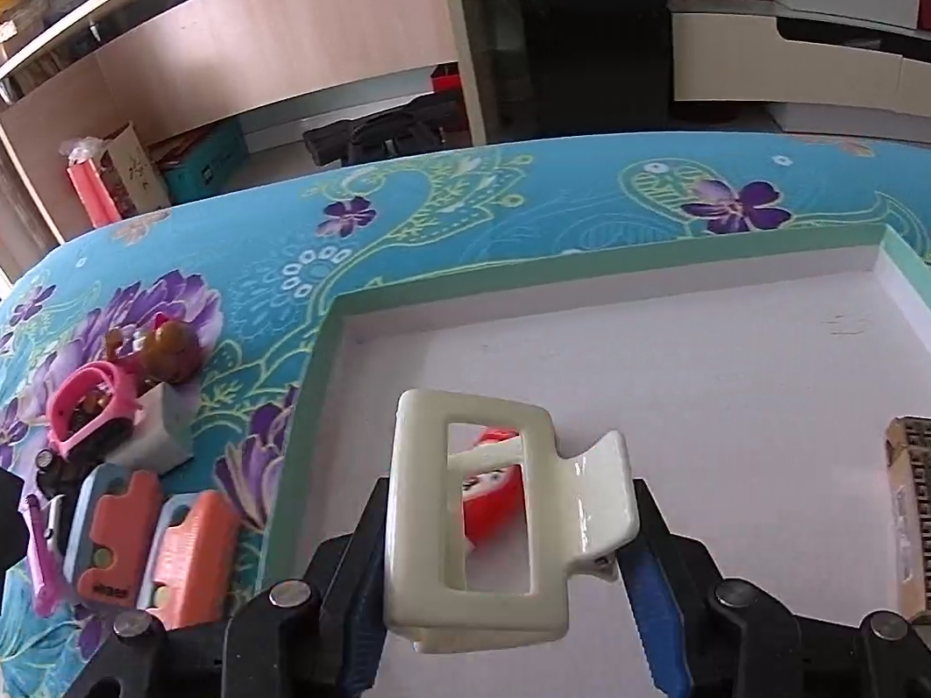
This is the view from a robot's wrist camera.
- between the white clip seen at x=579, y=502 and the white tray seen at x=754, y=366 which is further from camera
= white tray
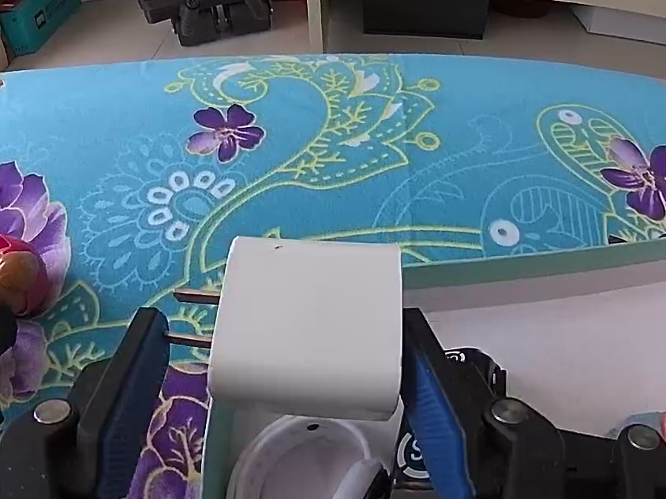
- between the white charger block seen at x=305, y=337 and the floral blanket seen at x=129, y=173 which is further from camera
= floral blanket
